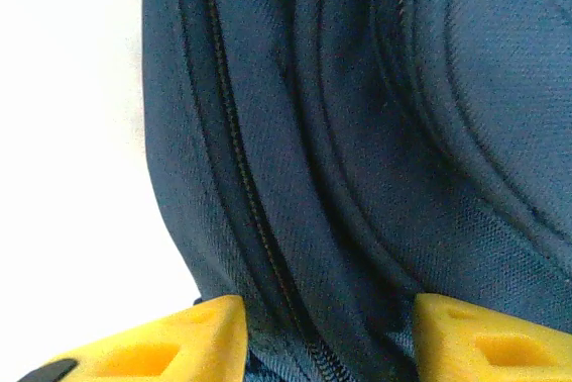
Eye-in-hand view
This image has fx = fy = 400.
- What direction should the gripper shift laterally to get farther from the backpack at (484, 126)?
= left
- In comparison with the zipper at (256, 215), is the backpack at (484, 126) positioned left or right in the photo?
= right
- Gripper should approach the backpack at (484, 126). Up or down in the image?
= up
